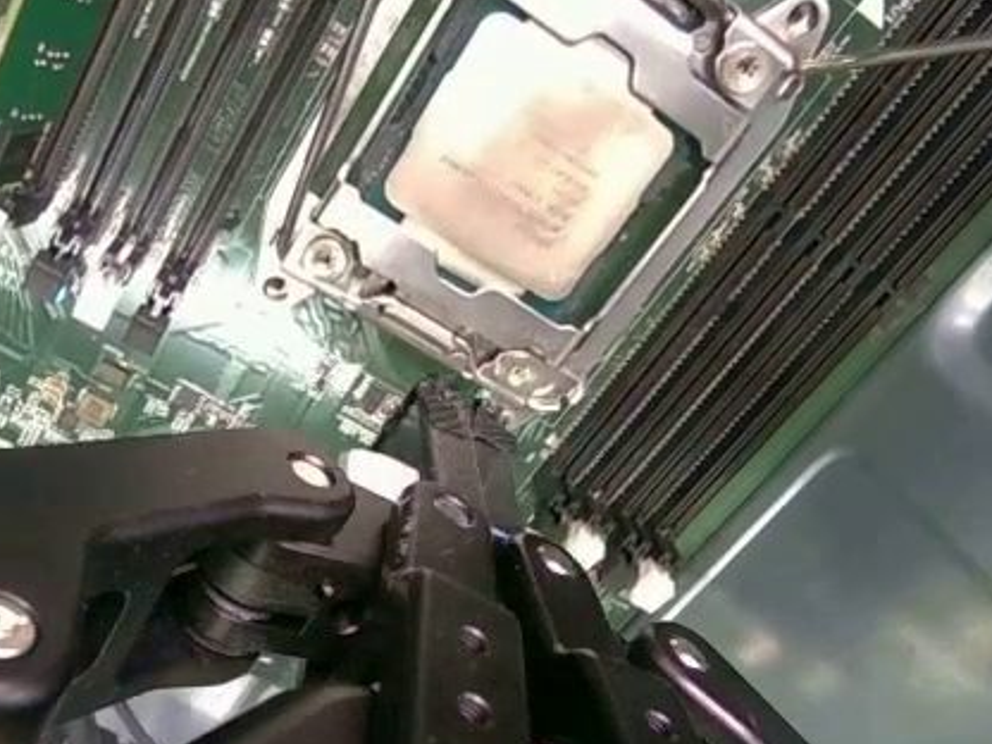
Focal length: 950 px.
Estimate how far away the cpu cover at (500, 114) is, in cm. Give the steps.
Actual size ≈ 7.1 cm
Edge pixels: (383, 53), (709, 222)
Size in pixels = √((709 − 383)² + (222 − 53)²) = 367 px
Distance = focal length × actual size ÷ size in pixels = 950 × 7.1 ÷ 367 = 18.4 cm
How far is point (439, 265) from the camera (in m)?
0.186
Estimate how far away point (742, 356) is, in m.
0.201
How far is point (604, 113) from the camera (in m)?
0.170
